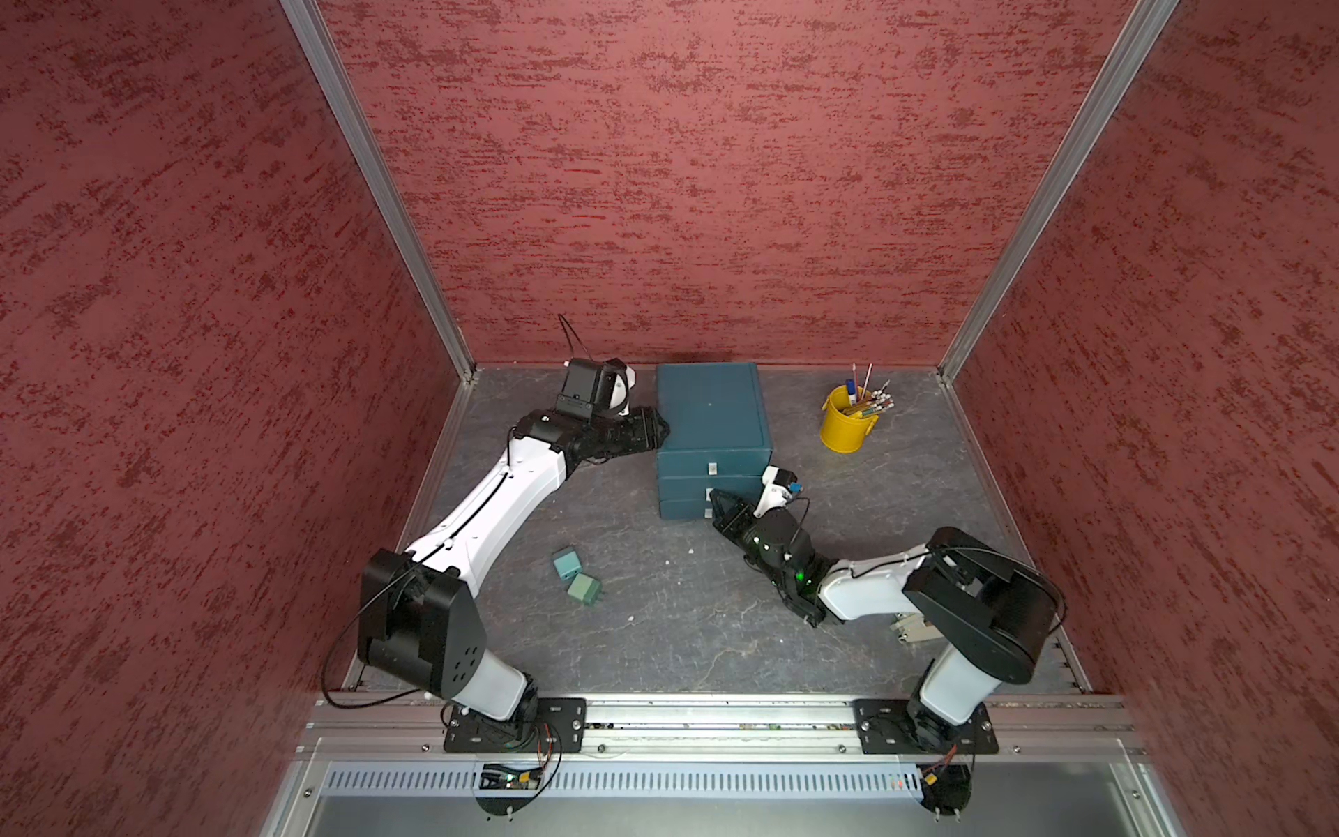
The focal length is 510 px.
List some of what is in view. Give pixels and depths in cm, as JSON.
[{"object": "pens in cup", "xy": [868, 402], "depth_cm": 95.6}]
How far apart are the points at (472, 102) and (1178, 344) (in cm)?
110.4
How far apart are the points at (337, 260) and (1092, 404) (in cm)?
125.9
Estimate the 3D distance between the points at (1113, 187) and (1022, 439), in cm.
46.0
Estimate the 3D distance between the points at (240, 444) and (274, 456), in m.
0.06
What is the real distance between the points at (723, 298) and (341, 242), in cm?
70.9
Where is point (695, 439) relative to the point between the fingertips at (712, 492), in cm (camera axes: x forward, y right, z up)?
-6.1, -3.0, 9.7
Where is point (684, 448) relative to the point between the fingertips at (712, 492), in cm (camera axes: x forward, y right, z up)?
-7.1, -4.9, 8.3
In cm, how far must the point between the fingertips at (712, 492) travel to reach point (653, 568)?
18.0
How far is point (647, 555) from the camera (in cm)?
92.8
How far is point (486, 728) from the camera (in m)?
0.69
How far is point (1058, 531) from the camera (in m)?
0.91
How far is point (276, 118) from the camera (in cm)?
69.1
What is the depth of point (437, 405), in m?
1.15
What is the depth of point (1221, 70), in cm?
63.8
